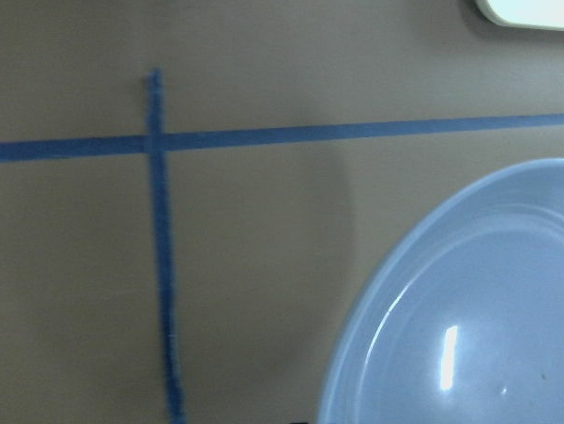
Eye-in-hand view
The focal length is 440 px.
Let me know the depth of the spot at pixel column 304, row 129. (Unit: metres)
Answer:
Roughly 0.281 m.
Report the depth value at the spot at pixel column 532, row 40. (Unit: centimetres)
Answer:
Depth: 36.2 cm.
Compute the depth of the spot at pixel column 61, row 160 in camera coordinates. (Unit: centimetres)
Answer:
Roughly 22.4 cm.
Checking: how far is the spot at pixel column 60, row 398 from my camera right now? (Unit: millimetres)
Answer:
Estimated at 230 mm.
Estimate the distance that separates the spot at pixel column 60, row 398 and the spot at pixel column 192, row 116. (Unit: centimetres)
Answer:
Estimated: 16.8 cm.
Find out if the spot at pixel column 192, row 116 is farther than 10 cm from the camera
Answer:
Yes.
